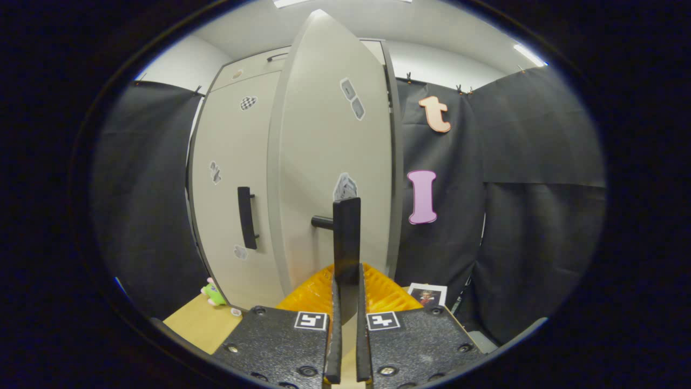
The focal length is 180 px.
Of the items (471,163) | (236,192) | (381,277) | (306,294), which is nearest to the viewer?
(306,294)

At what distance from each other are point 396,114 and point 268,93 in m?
0.298

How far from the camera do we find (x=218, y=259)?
0.358 m

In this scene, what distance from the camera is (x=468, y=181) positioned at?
82.9 centimetres

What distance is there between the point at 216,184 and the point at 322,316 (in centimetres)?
40.8

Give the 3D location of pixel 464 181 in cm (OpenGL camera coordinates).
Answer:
(68.5, 11.5, -83.4)

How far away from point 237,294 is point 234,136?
20.74 inches

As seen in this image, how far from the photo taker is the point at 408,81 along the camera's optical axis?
2.763 feet

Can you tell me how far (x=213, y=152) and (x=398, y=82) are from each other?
3.616 ft

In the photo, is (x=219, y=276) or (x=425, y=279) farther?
(x=425, y=279)

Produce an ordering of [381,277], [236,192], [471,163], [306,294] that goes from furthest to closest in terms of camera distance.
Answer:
[471,163] > [236,192] > [381,277] > [306,294]

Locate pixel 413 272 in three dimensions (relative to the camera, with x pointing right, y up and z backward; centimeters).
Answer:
(41.5, -51.9, -92.5)

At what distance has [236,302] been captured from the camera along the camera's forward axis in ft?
1.332

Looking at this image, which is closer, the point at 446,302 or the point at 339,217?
the point at 339,217

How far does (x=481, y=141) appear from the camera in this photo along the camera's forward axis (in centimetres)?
77.9

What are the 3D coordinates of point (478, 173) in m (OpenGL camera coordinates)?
(0.792, 0.174, -0.814)

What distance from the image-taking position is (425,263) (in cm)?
91.4

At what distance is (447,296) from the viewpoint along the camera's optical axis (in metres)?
0.933

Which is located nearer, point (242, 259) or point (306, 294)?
point (306, 294)

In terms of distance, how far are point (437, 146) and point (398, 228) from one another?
0.773 meters

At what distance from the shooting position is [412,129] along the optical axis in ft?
2.747

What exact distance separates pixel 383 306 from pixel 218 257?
48.8cm

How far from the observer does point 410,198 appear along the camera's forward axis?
0.871 metres
